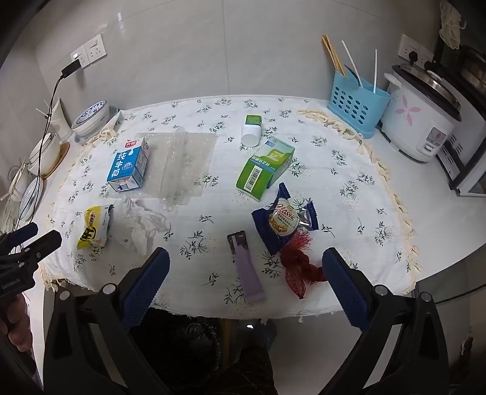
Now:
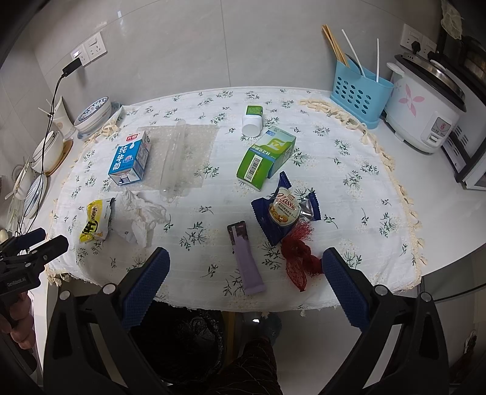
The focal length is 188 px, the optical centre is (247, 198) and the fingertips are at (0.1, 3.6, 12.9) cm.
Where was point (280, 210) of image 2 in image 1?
[279, 221]
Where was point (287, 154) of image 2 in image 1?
[285, 165]
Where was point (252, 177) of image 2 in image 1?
[251, 188]
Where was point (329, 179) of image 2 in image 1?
[326, 189]
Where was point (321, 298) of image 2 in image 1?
[319, 304]
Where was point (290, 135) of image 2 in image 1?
[289, 147]
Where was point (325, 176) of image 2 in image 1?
[322, 186]
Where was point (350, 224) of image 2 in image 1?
[347, 233]
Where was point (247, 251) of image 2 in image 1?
[247, 260]
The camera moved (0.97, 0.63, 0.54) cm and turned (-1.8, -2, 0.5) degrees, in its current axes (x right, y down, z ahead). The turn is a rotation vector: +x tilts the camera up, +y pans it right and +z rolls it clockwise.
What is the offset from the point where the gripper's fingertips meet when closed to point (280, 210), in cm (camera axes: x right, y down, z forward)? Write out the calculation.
Same point in image 1: (279, 221)
Lens distortion: small
Without the rotation = (279, 221) rotated by (1.8, 2, -0.5) degrees = (286, 215)
Shift in x = 286 - 280 = 6 px, too small to triangulate
Depth ≈ 25.6 cm
Right of the camera = (x - centre x) * depth / focal length = (280 - 247) * 25.6 / 188 = 4.5 cm
Down from the camera = (y - centre y) * depth / focal length = (210 - 198) * 25.6 / 188 = 1.6 cm
From the fingertips = (right, down, depth) - fingertips = (4.5, 1.6, 25.6) - (0.1, 3.6, 12.9) = (4.4, -2.0, 12.7) cm
Would the fingertips close on that exact spot? no
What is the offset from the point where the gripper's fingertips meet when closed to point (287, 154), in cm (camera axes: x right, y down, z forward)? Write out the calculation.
Same point in image 1: (285, 165)
Lens distortion: small
Without the rotation = (285, 165) rotated by (1.8, 2, -0.5) degrees = (292, 158)
Shift in x = 292 - 287 = 5 px, too small to triangulate
Depth ≈ 31.4 cm
Right of the camera ≈ 6.9 cm
Down from the camera ≈ -7.5 cm
From the fingertips = (right, down, depth) - fingertips = (6.9, -7.5, 31.4) - (0.1, 3.6, 12.9) = (6.8, -11.1, 18.5) cm
Would the fingertips close on that exact spot? no
